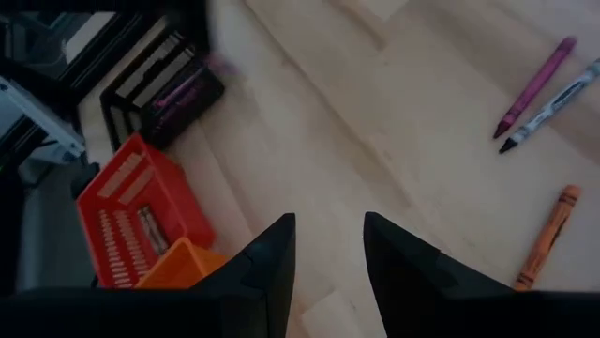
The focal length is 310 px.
The orange crayon at (567, 200) — depth in inches? Tell me briefly.
About 8.1in.
What planar nudge makes the fingers point straight at the orange basket at (186, 262) in inches? Tell me briefly.
Slide 4.6in left and 4.9in down.
how far sideways is the red basket at (141, 181) from the tool tip
Answer in inches. Tell me briefly.
Maybe 8.2in left.
Does the magenta crayon at (545, 74) lie closer than 6.6in to the tips of the claw? (yes/no)
no
The gripper must shift which way to line up with the orange crayon at (567, 200), left or right? Tell me briefly.
Right, that's it.
In this picture, how far from the camera is the red basket at (141, 181) in inches? Tell me briefly.
It's roughly 14.8in from the lens.
Would moving the gripper 2in in its pointing direction leave it still before the orange basket at (186, 262)? (yes/no)
yes
